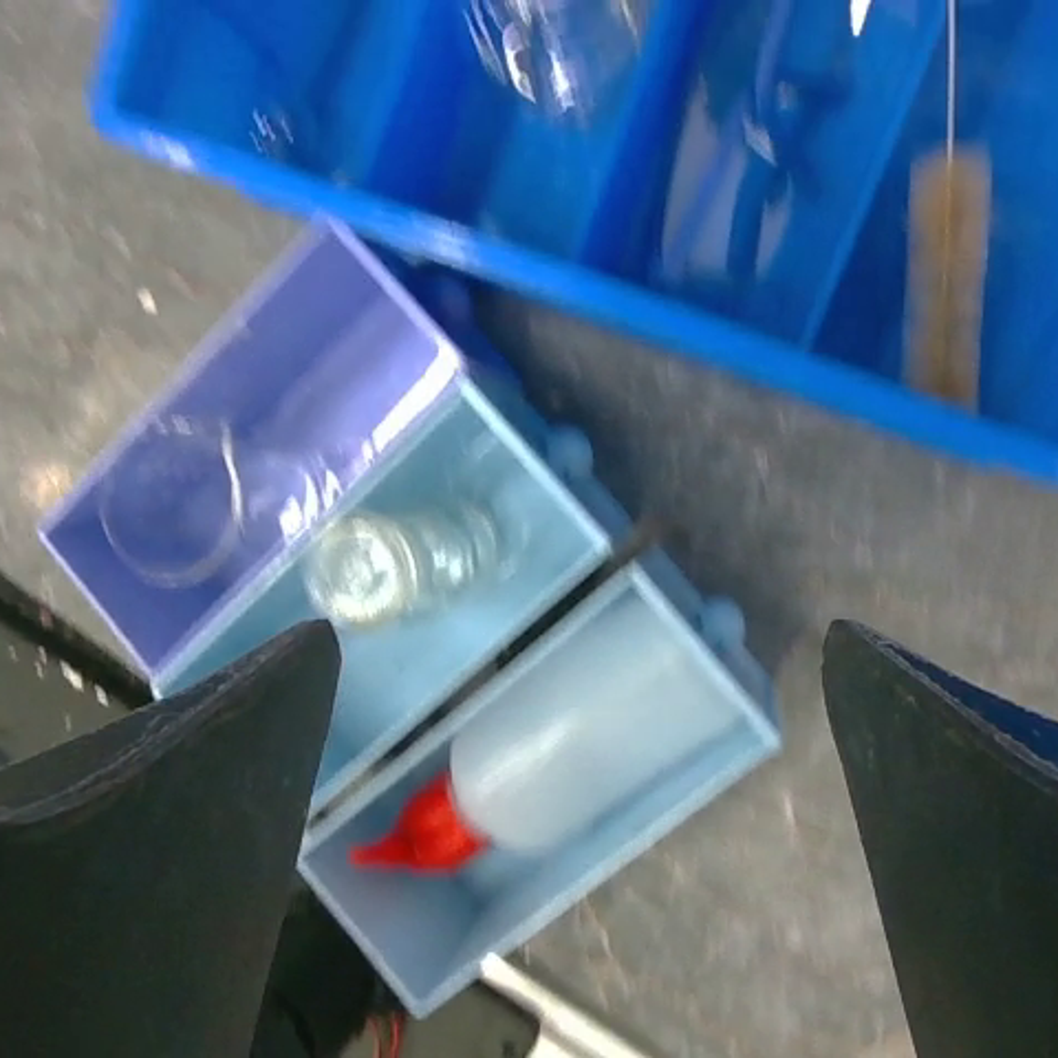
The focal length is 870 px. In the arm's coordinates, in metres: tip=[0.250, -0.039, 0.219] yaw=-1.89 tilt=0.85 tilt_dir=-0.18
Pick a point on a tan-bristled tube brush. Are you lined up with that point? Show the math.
Tan-bristled tube brush: pixel (948, 254)
Spot straight below the gripper: (646, 585)
Offset right in the image ≈ 0.100 m
Offset up in the image ≈ 0.109 m
Image right, in the arm's axes = (cos(yaw), sin(yaw)) = (cos(-1.89), sin(-1.89)) = (-0.314, -0.949)
Image up, in the arm's axes = (-sin(yaw), cos(yaw)) = (0.949, -0.314)
Move = offset right × image right + offset up × image up = 0.100 × (-0.314, -0.949) + 0.109 × (0.949, -0.314) = (0.072, -0.129) m
New position = tip + move = (0.250, -0.039) + (0.072, -0.129) = (0.322, -0.168) m
Distance to move = √(0.072² + (-0.129)²) = 0.148 m
Lined up (within 0.02 m)? 0.148 ≥ 0.02, so no
